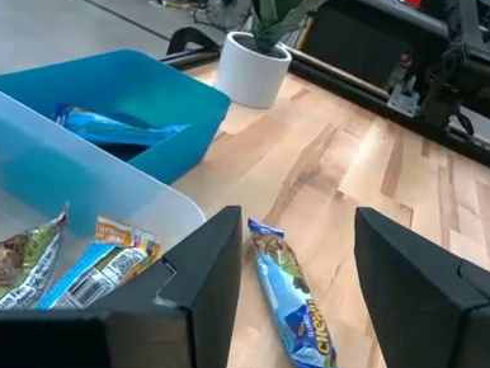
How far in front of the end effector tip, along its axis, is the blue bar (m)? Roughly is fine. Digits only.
0.13

